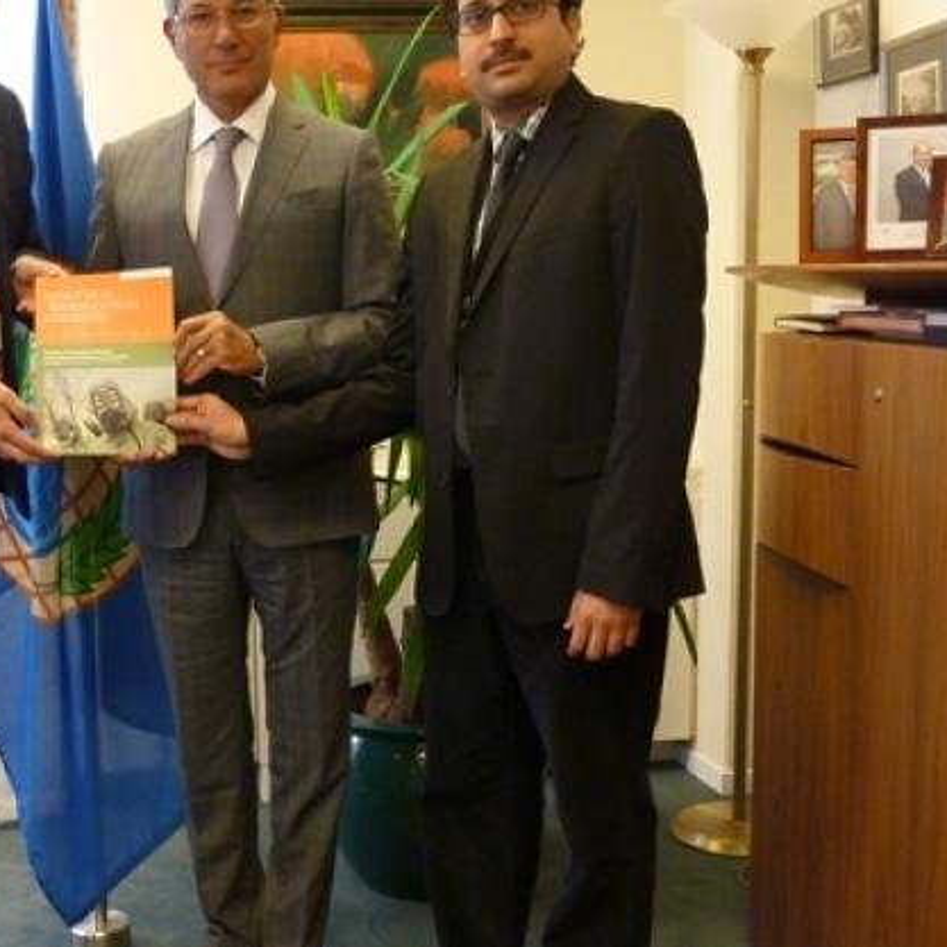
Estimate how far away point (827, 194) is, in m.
2.125
